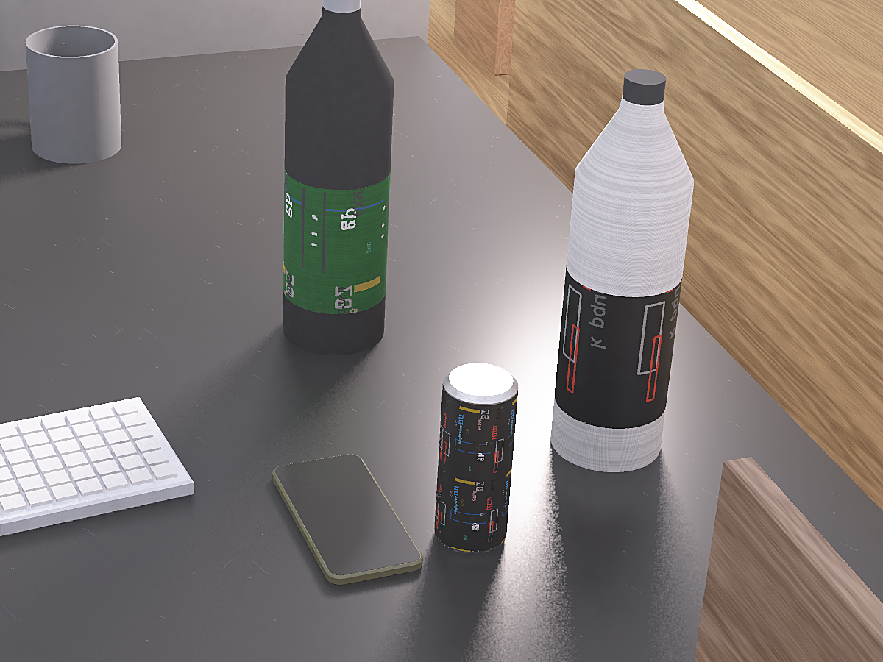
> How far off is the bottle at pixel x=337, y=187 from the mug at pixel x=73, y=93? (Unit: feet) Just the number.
1.5
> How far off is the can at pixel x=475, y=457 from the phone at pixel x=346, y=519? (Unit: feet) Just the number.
0.4
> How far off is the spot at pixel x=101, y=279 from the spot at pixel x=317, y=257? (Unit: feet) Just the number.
0.8
